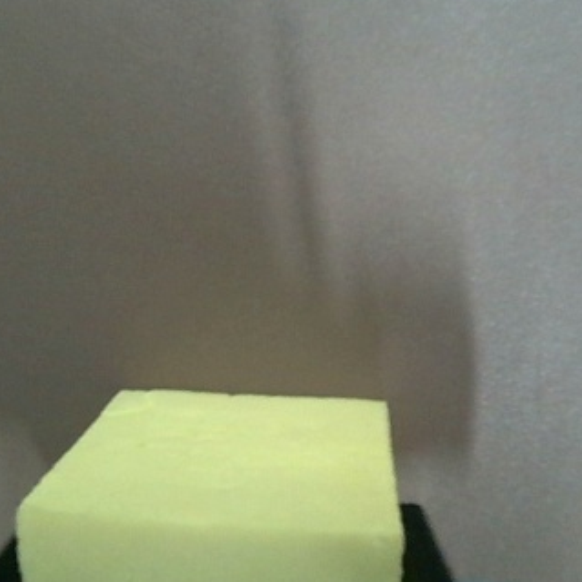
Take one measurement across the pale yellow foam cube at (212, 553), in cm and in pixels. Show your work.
Real span ~ 6.2 cm
Edges: (19, 553), (400, 553)
Span in the image = 400 - 19 = 381 px
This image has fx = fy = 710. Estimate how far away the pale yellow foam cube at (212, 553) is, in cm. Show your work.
Distance from the camera = focal length * real span / span in the image = 710 * 6.2 / 381 = 11.6 cm
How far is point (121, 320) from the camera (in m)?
0.167
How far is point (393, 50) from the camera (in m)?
0.148
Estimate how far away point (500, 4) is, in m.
0.144
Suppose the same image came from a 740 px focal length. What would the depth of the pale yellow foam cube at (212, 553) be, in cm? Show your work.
Distance from the camera = focal length * real span / span in the image = 740 * 6.2 / 381 = 12.0 cm
